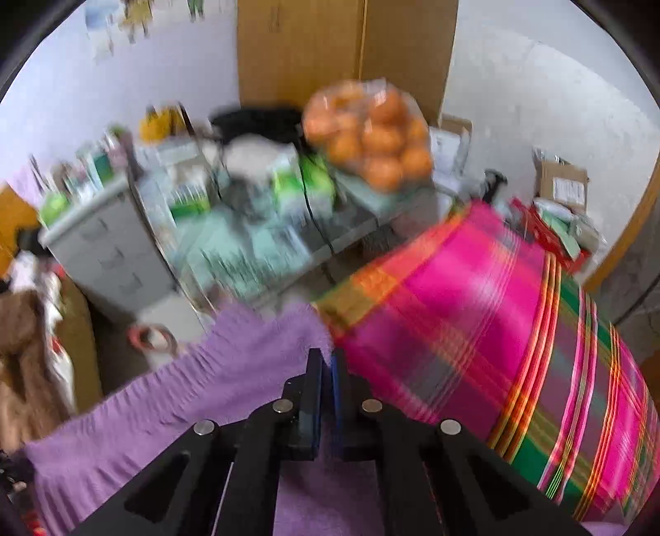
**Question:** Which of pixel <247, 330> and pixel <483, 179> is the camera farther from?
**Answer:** pixel <483, 179>

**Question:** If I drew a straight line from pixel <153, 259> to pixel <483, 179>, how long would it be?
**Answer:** 56.2 inches

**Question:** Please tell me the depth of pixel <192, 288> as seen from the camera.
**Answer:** 12.8 inches

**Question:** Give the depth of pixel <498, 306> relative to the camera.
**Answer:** 6.9 inches

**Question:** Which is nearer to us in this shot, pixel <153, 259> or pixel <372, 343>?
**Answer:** pixel <372, 343>

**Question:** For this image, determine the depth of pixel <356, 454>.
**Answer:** 2.5 inches

